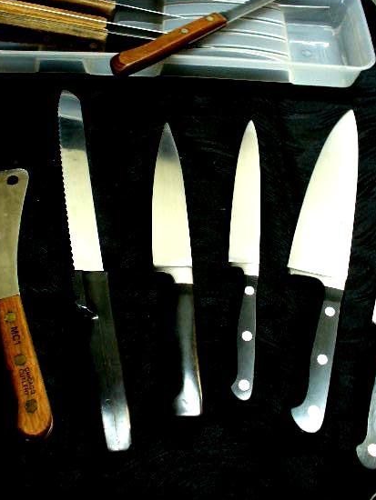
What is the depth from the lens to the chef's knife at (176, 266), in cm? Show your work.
Opposite edges: (163, 130), (183, 416)
Real size across the view: about 23.3 cm
Size in the image = sqrt((183 - 163)^2 + (416 - 130)^2) = 287 px
Focal length: about 620 px
Depth = focal length * real size / size in the image = 620 * 23.3 / 287 = 50.3 cm
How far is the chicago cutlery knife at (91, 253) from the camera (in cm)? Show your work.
Opposite edges: (62, 91), (116, 450)
Real size across the view: about 29.4 cm
Size in the image = sqrt((116 - 62)^2 + (450 - 91)^2) = 363 px
Depth = focal length * real size / size in the image = 620 * 29.4 / 363 = 50.2 cm
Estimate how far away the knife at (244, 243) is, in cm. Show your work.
Opposite edges: (249, 122), (237, 398)
Real size across the view: about 22.9 cm
Size in the image = sqrt((249 - 237)^2 + (398 - 122)^2) = 276 px
Depth = focal length * real size / size in the image = 620 * 22.9 / 276 = 51.4 cm
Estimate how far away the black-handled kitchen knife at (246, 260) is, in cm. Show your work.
Opposite edges: (250, 121), (237, 398)
Real size across the view: about 22.9 cm
Size in the image = sqrt((250 - 237)^2 + (398 - 121)^2) = 277 px
Depth = focal length * real size / size in the image = 620 * 22.9 / 277 = 51.3 cm
